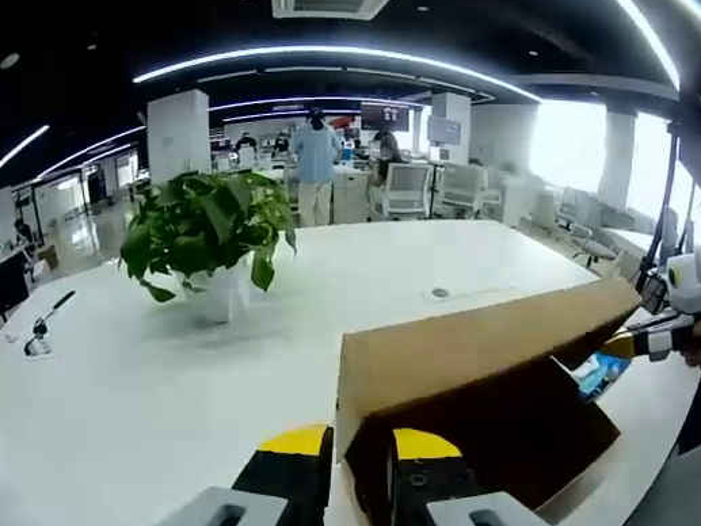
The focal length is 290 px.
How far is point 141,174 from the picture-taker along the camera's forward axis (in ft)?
14.01

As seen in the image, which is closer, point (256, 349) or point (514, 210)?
point (256, 349)

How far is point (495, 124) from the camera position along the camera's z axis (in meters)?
4.93

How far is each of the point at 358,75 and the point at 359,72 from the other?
0.23 metres

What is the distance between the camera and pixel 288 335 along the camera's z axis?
49.9cm

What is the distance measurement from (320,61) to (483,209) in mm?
3629

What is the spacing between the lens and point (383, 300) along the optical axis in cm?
60.9

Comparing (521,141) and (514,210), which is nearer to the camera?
(514,210)

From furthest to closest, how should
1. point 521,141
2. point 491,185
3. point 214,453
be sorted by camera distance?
point 521,141, point 491,185, point 214,453

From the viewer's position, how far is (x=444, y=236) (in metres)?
1.02

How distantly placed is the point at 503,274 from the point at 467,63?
4536 mm

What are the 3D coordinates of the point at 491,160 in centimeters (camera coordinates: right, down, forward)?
(290.3, -222.2, 520.7)

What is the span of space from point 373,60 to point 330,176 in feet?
9.52

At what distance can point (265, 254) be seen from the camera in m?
0.49

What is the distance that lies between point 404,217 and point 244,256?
8.206 ft

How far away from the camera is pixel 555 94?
339.4 cm

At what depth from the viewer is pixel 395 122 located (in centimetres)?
307.0

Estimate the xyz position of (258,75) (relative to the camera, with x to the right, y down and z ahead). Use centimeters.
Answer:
(-174.3, -360.1, 435.9)

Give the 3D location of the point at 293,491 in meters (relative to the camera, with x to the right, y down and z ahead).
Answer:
(-0.016, 0.060, 0.057)

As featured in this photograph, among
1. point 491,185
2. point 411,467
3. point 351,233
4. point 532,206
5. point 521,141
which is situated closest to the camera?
point 411,467

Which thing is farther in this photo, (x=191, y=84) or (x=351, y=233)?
(x=191, y=84)

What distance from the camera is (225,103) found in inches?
205.94

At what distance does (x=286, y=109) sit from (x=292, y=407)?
6.82 meters
